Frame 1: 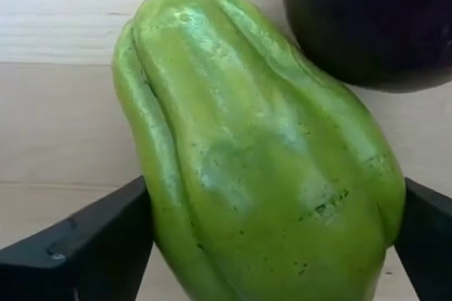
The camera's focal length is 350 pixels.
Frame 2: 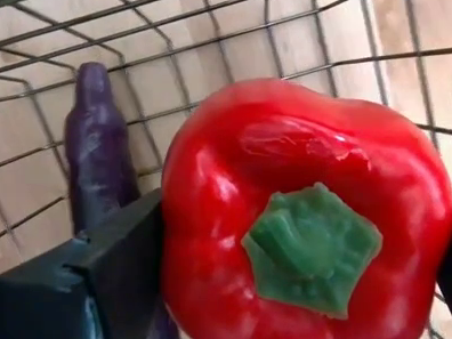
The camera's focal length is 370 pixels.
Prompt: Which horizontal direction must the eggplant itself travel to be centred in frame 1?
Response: Left.

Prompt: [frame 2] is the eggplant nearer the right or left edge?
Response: Left.

